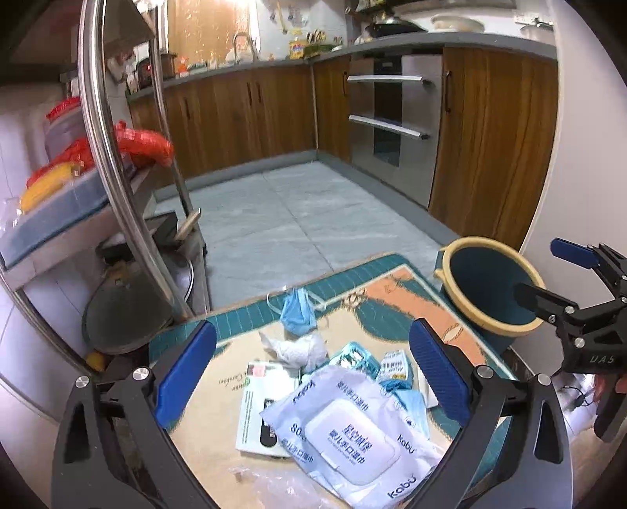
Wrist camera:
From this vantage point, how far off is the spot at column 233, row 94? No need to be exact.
about 119 centimetres
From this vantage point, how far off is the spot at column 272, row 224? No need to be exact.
about 105 centimetres
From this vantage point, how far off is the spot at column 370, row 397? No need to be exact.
about 22 centimetres
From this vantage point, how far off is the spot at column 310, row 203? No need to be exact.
about 118 centimetres
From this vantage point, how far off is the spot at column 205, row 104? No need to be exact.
about 117 centimetres
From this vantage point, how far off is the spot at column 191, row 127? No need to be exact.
about 122 centimetres
